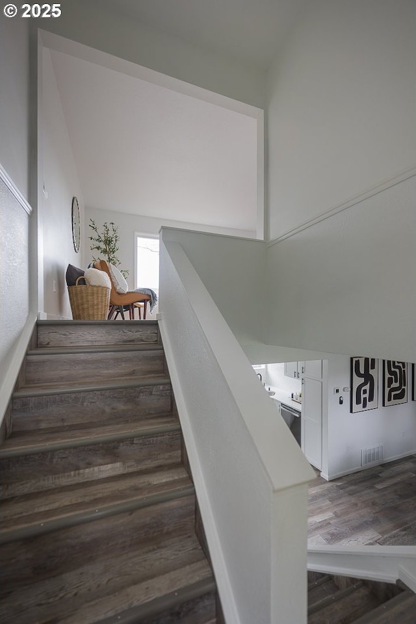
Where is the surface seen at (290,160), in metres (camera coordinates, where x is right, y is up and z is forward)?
(0.71, 1.29, 2.49)

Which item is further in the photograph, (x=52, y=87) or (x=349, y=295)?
(x=52, y=87)

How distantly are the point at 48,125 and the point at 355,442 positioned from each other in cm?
638

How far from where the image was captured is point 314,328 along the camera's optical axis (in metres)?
2.19

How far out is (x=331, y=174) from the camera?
205cm

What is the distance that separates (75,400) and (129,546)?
0.73 metres

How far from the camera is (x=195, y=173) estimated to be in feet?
14.6

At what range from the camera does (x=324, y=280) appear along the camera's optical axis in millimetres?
2086

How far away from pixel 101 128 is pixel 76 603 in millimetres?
4119

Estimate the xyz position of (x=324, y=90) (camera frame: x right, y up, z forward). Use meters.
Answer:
(0.84, 1.60, 2.12)

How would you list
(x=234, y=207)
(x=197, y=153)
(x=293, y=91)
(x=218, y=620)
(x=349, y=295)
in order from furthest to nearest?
(x=234, y=207), (x=197, y=153), (x=293, y=91), (x=349, y=295), (x=218, y=620)

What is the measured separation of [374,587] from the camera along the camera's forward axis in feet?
6.81

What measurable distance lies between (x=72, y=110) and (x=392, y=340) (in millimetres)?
3798

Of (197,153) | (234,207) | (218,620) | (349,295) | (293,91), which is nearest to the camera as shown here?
(218,620)

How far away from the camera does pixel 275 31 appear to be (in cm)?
249

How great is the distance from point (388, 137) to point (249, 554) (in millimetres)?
2096

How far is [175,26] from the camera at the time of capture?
243cm

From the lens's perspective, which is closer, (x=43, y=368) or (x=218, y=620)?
(x=218, y=620)

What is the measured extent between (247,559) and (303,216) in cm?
219

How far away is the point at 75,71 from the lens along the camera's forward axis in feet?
8.97

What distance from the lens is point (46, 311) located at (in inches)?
103

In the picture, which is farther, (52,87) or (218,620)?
(52,87)

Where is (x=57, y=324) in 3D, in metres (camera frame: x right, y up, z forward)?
(-1.03, -0.08, 2.00)
